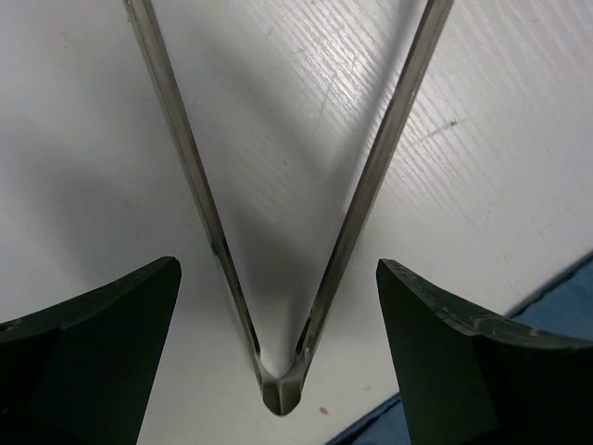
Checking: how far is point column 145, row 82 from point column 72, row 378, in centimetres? 10.8 centimetres
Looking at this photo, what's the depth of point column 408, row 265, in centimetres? 17.6 centimetres
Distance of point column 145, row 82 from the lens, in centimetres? 14.0 centimetres
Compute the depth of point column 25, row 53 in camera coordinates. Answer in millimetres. 134 millimetres
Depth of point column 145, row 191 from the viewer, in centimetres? 15.6 centimetres
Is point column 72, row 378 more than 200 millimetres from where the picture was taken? no
